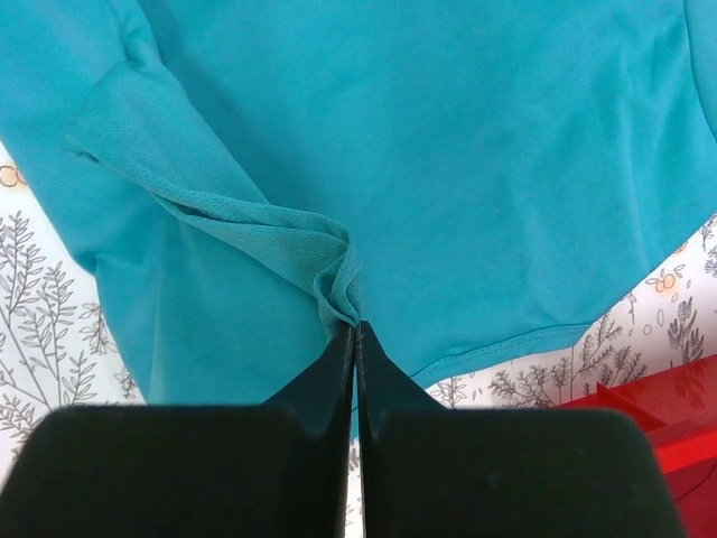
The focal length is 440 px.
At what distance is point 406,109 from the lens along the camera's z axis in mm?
215

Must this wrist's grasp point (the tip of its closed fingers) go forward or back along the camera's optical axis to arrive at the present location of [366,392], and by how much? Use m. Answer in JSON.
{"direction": "back", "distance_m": 0.064}

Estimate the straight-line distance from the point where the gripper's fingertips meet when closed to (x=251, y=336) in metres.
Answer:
0.04

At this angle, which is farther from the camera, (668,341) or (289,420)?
(668,341)

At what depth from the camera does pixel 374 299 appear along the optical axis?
230mm

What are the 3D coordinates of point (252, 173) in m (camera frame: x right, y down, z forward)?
(-0.050, -0.048, 0.209)

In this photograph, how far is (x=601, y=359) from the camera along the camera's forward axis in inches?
10.53

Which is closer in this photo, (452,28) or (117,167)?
(117,167)

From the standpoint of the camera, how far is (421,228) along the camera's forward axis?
0.23 metres

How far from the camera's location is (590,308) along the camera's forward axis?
0.25 m

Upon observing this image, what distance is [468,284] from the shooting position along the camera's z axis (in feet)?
0.78

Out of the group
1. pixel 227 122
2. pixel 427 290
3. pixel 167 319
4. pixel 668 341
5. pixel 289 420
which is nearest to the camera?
pixel 289 420

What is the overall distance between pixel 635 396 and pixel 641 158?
0.13 metres

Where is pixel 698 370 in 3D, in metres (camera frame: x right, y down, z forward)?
(0.207, 0.059, 0.266)

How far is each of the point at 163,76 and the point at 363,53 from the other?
92mm

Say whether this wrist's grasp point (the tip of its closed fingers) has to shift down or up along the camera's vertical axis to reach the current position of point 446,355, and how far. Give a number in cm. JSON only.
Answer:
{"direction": "down", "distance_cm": 2.6}

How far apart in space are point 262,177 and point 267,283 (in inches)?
2.68

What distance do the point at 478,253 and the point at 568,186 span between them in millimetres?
61

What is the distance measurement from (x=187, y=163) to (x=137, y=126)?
20mm

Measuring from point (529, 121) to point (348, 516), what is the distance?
0.21 metres

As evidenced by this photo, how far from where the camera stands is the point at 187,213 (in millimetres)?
150

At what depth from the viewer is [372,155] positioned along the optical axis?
217mm

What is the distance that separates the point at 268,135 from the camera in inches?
8.10

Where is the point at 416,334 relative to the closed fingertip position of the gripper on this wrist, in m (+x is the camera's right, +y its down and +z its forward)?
(0.032, 0.013, 0.089)

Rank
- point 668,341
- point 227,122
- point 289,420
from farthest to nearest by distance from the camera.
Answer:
point 668,341 → point 227,122 → point 289,420

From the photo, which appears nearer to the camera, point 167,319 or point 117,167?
point 117,167

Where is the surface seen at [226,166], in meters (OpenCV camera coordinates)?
(-0.049, -0.040, 0.164)
